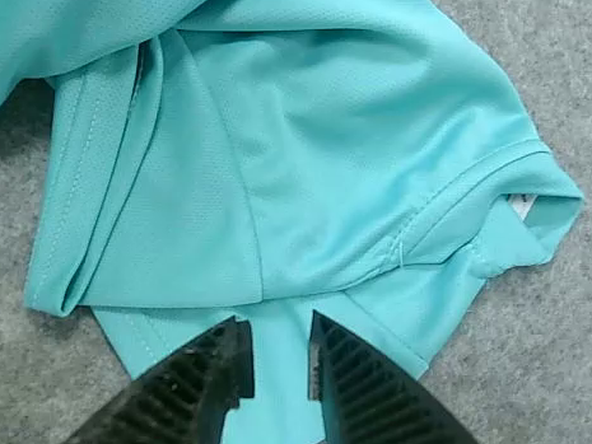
what's the real distance the spot at (186, 135) to the spot at (153, 275)
A. 21.2 cm
B. 10.6 cm
C. 2.6 cm
D. 5.3 cm
Answer:
D
Report the point-to-point distance between the spot at (409, 206) and the spot at (348, 23).
A. 5.1 cm
B. 10.9 cm
C. 7.5 cm
D. 15.9 cm
Answer:
C
What is the depth value of the spot at (153, 275)?
A. 20.7 cm
B. 10.4 cm
Answer:
A
How far from the camera would you say the spot at (348, 23) is?
A. 38.6 cm
B. 13.4 cm
C. 22.7 cm
Answer:
C
Guess how far the spot at (318, 164) is from the lens.
A. 22.2 cm
B. 13.0 cm
C. 4.5 cm
D. 7.7 cm
Answer:
A
Find the distance between the spot at (409, 206) and the camera.
A. 12.6 cm
B. 22.8 cm
C. 7.0 cm
D. 41.1 cm
Answer:
B
Based on this photo, what's the distance between the spot at (480, 209) and the spot at (318, 164)?
A. 21.7 cm
B. 6.9 cm
C. 38.5 cm
D. 12.2 cm
Answer:
B
Guess how far the spot at (480, 209) is from the lens.
A. 123.6 cm
B. 40.7 cm
C. 23.3 cm
D. 70.9 cm
Answer:
C
